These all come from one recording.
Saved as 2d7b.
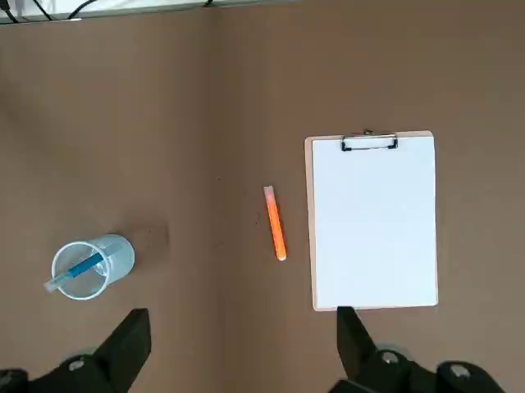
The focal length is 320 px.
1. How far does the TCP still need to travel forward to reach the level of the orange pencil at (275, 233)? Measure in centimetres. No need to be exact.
40 centimetres
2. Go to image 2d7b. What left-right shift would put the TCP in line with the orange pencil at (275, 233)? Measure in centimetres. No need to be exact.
Right: 3 centimetres
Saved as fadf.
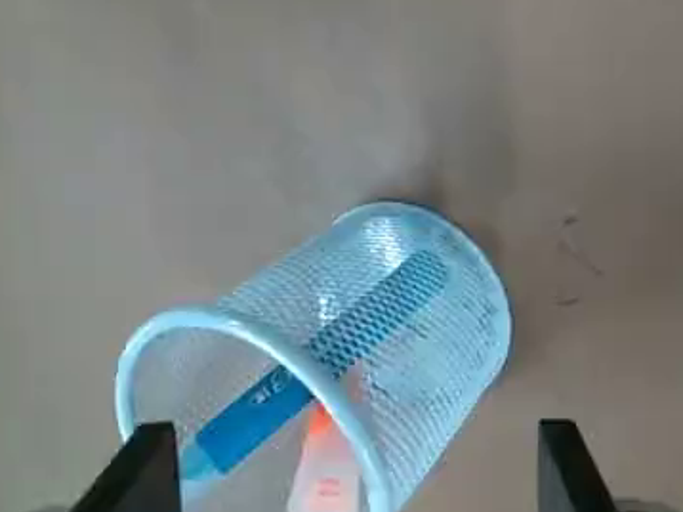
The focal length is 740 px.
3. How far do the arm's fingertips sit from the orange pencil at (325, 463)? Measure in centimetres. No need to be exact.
9 centimetres
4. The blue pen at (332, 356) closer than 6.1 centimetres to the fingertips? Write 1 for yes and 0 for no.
1
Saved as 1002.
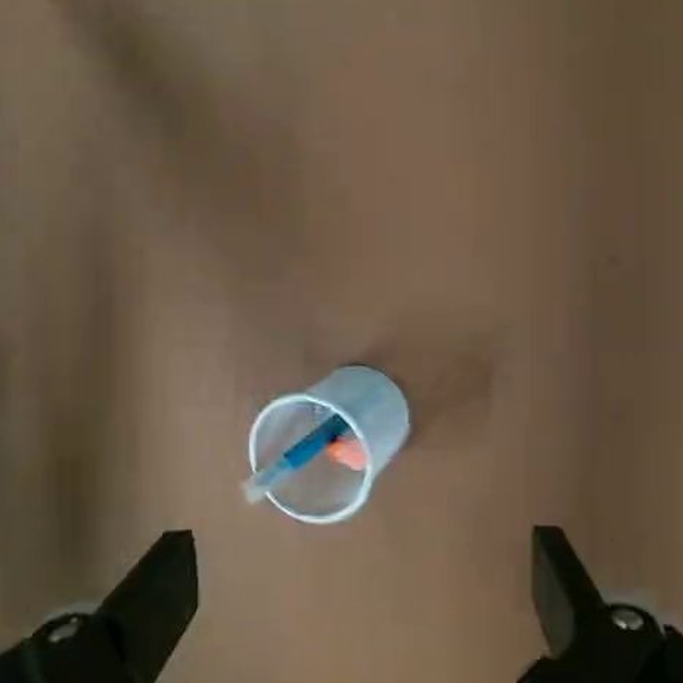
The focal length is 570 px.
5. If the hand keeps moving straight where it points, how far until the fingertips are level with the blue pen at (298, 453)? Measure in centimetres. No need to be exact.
23 centimetres
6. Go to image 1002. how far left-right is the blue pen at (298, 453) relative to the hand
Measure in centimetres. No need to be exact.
Left: 6 centimetres
